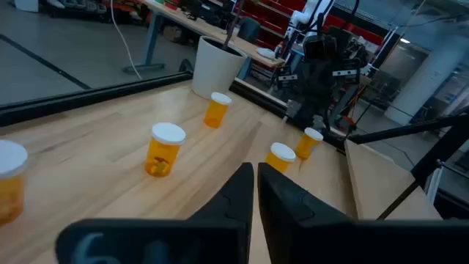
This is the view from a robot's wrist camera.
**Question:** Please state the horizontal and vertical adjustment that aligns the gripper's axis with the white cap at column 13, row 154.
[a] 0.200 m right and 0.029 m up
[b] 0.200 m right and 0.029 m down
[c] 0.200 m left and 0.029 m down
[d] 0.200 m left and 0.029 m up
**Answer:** [c]

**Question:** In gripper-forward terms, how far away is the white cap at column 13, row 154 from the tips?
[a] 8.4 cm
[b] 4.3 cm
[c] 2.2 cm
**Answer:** [a]

